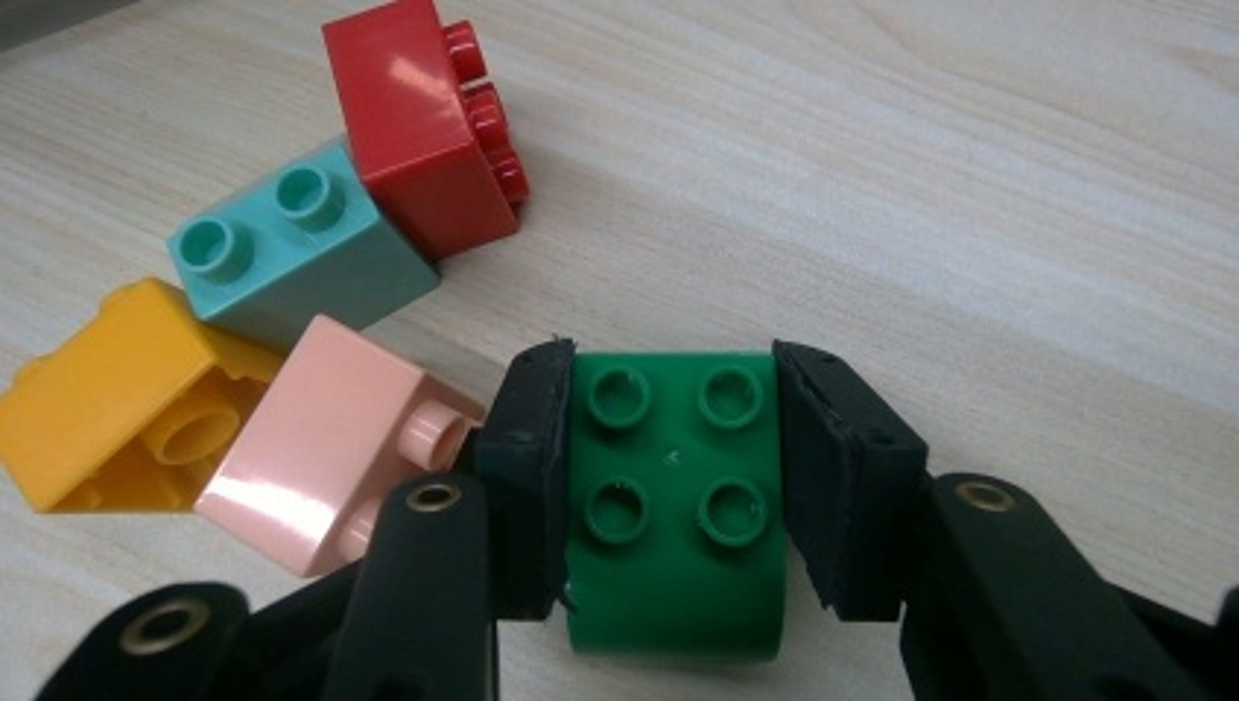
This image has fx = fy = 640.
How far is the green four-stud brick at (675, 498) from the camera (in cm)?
8.6
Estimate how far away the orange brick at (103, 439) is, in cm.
9.0
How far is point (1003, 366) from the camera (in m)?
0.114
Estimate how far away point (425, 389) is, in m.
0.090
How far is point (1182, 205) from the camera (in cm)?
12.0
